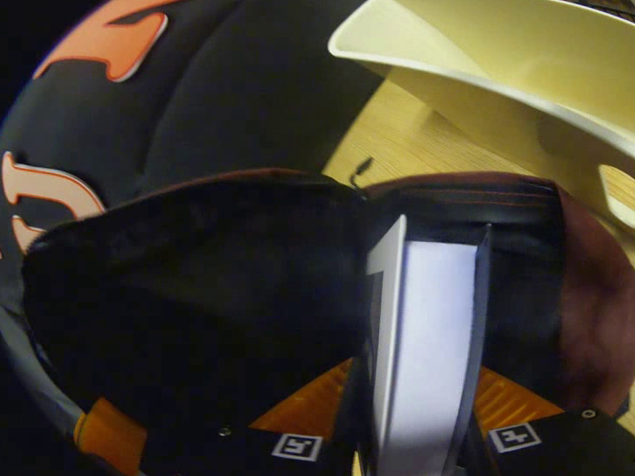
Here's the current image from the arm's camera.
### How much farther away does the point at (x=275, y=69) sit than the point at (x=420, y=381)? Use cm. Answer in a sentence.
I'd say 27.3 cm.

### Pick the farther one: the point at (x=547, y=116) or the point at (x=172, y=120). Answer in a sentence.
That's the point at (x=172, y=120).

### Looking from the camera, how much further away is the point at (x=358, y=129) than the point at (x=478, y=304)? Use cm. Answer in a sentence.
Depth difference is 38.1 cm.

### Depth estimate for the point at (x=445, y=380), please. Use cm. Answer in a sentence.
Its depth is about 8.2 cm.

